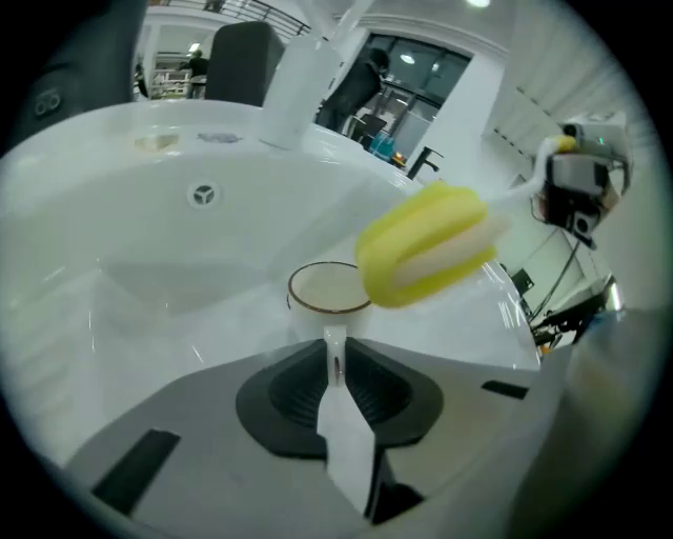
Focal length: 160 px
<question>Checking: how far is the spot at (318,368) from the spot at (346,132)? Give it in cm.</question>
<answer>about 141.6cm</answer>
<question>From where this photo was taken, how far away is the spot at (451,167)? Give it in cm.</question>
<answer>about 278.7cm</answer>
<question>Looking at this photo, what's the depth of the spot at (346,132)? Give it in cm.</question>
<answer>about 100.6cm</answer>
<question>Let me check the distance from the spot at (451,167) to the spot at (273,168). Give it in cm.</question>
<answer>about 433.2cm</answer>
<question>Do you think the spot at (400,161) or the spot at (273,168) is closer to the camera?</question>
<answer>the spot at (273,168)</answer>
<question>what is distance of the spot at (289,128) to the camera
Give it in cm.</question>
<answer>about 12.6cm</answer>
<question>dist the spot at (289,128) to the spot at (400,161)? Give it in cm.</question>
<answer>about 422.6cm</answer>
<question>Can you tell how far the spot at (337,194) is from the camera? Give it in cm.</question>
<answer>about 23.6cm</answer>
